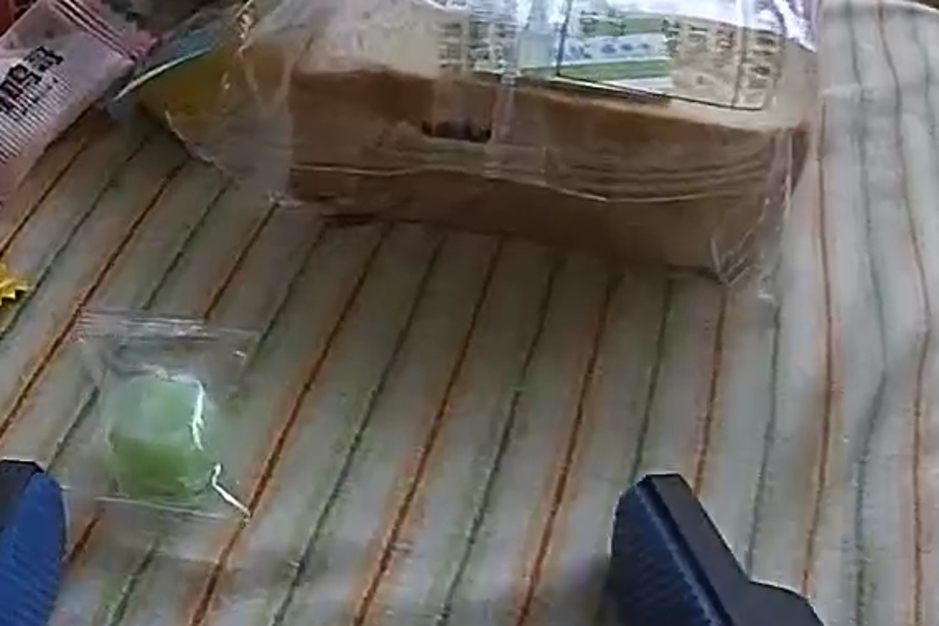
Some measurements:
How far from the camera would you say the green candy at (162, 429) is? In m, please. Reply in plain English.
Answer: Approximately 0.130 m.
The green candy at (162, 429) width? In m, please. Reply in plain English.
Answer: 0.015 m
